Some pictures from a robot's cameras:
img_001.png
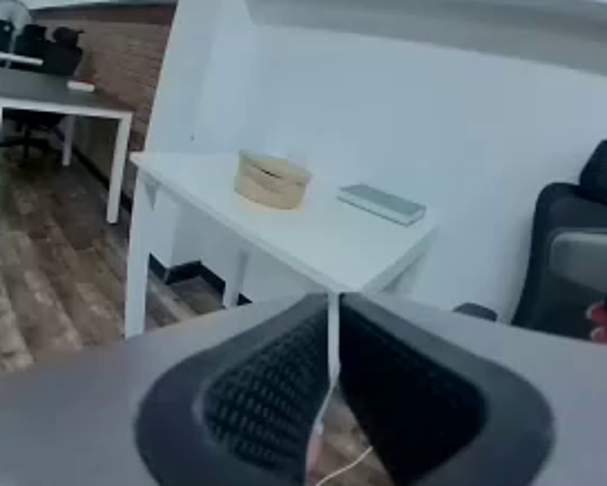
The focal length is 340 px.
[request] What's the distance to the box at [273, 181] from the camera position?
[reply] 82.6 centimeters.
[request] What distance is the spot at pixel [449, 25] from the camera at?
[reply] 86.1 centimeters.
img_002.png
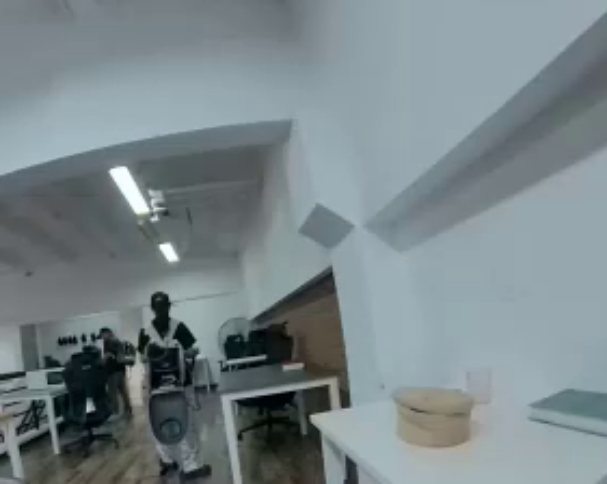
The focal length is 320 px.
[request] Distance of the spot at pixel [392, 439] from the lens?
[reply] 71.4 centimeters.
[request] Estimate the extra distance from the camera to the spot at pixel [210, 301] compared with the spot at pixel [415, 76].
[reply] 415.7 centimeters.
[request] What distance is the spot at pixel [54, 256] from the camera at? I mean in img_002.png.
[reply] 420.5 centimeters.
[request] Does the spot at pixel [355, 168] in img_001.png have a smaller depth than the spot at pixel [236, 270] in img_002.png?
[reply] Yes.
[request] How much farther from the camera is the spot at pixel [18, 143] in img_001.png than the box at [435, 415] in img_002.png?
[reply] 171.2 centimeters.
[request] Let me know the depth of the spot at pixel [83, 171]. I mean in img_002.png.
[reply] 162.0 centimeters.
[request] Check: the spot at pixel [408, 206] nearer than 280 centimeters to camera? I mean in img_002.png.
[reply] Yes.
